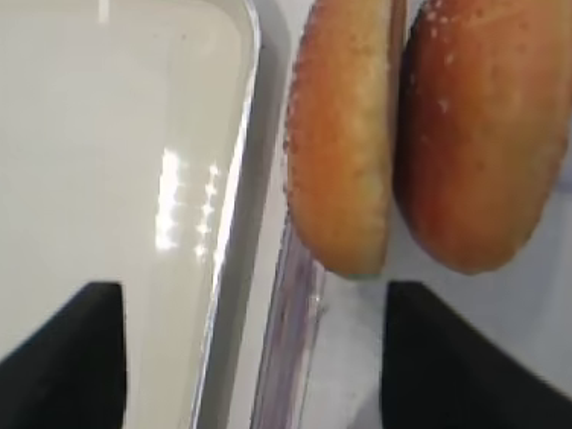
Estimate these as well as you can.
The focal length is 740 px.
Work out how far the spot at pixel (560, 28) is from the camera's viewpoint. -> It's roughly 174 millimeters from the lens.
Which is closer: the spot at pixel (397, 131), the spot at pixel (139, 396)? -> The spot at pixel (397, 131), it seems.
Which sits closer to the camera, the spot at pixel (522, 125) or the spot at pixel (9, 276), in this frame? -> The spot at pixel (522, 125) is closer.
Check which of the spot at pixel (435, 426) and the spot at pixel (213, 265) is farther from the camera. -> The farther one is the spot at pixel (213, 265).
